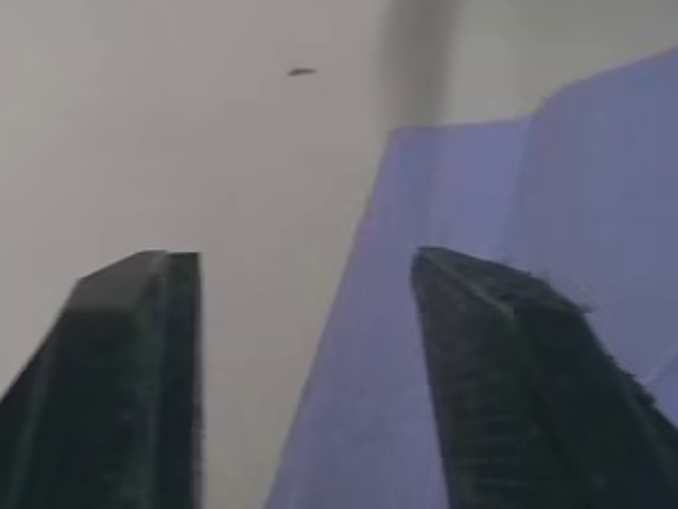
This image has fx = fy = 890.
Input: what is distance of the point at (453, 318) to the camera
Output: 8.9 centimeters
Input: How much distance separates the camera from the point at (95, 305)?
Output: 7.5 centimeters
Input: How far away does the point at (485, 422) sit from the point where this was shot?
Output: 7.9 centimeters
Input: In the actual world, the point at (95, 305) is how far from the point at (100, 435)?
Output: 1.5 centimeters
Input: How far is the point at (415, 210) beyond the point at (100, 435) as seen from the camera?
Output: 14.6 centimeters
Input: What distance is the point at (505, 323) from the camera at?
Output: 7.7 centimeters
